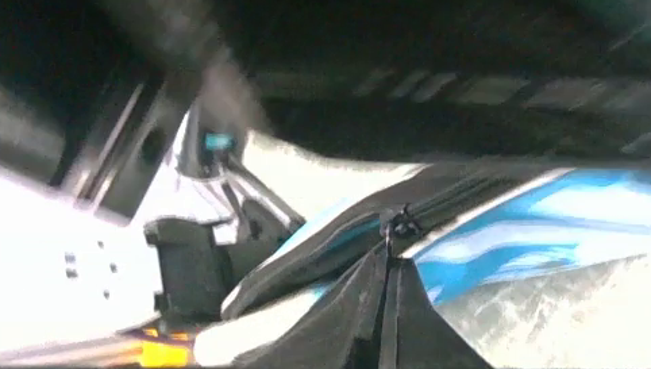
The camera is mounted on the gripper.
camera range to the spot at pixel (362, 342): 88 mm.
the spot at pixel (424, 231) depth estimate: 137 mm.
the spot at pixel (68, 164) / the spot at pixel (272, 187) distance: 525 mm.
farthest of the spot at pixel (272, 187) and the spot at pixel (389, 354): The spot at pixel (272, 187).
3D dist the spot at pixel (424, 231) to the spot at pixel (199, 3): 98 mm.
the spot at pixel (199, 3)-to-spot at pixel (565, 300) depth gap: 252 mm.
